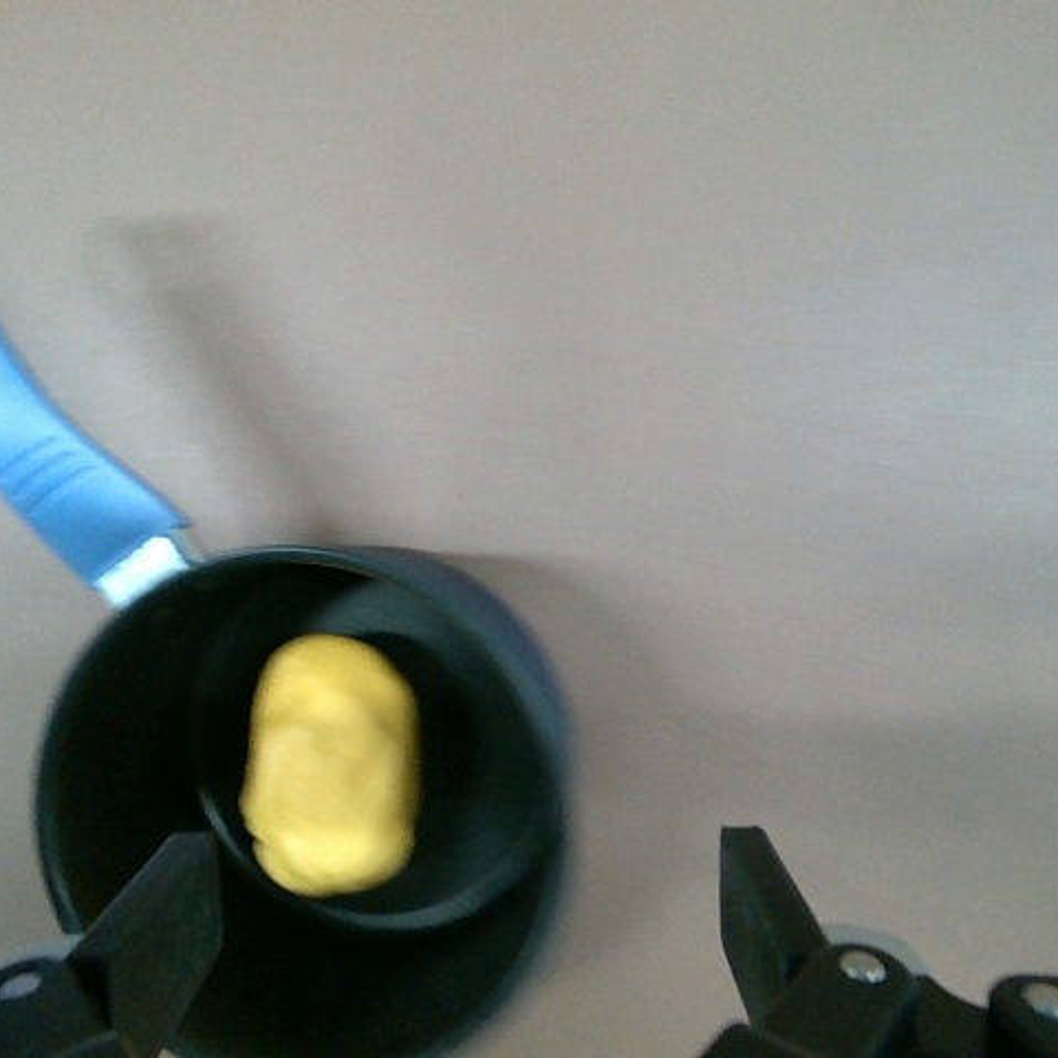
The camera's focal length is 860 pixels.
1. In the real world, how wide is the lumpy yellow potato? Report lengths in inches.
2.2
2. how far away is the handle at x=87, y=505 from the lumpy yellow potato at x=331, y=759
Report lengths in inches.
4.3
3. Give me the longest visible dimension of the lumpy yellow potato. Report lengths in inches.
3.4
